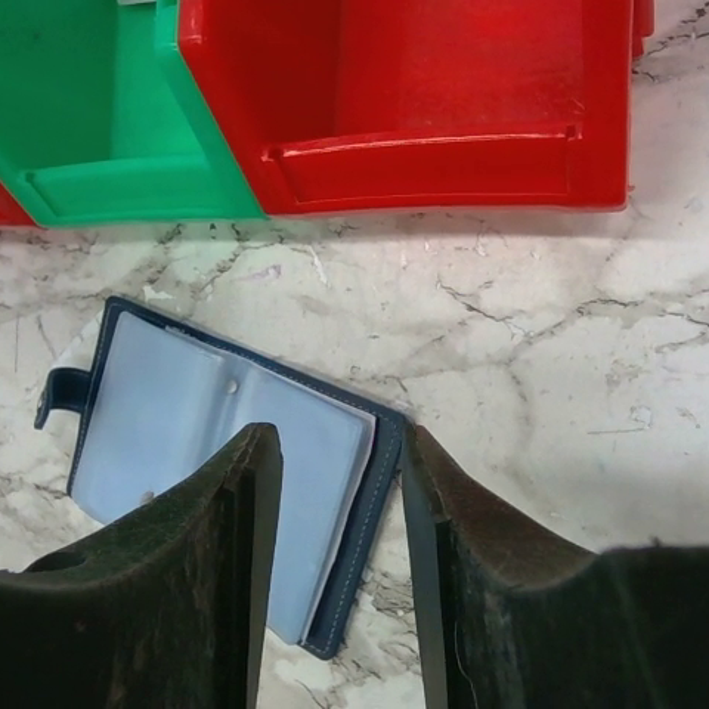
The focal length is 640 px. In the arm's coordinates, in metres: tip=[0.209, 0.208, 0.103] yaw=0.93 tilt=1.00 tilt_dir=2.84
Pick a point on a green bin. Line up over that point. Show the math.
Green bin: pixel (64, 87)
Spot straight below the gripper: (461, 421)
Offset right in the picture ≈ -0.164 m
Offset up in the picture ≈ 0.143 m
Picture right, in the arm's axes = (cos(yaw), sin(yaw)) = (cos(0.93), sin(0.93)) = (0.598, 0.802)
Picture up, in the arm's axes = (-sin(yaw), cos(yaw)) = (-0.802, 0.598)
Move = offset right × picture right + offset up × picture up = -0.164 × (0.598, 0.802) + 0.143 × (-0.802, 0.598) = (-0.213, -0.046) m
New position = tip + move = (0.209, 0.208) + (-0.213, -0.046) = (-0.004, 0.162) m
Length of the move = √((-0.213)² + (-0.046)²) = 0.218 m
Already lined up (within 0.02 m)? 0.218 ≥ 0.02, so no
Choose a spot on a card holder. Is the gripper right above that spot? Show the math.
Card holder: pixel (176, 384)
Spot straight below the gripper: (461, 421)
Offset right in the picture ≈ -0.121 m
Offset up in the picture ≈ 0.015 m
Picture right, in the arm's axes = (cos(yaw), sin(yaw)) = (cos(0.93), sin(0.93)) = (0.598, 0.802)
Picture up, in the arm's axes = (-sin(yaw), cos(yaw)) = (-0.802, 0.598)
Move = offset right × picture right + offset up × picture up = -0.121 × (0.598, 0.802) + 0.015 × (-0.802, 0.598) = (-0.084, -0.088) m
New position = tip + move = (0.209, 0.208) + (-0.084, -0.088) = (0.125, 0.120) m
Length of the move = √((-0.084)² + (-0.088)²) = 0.122 m
Lined up (within 0.02 m)? 0.122 ≥ 0.02, so no
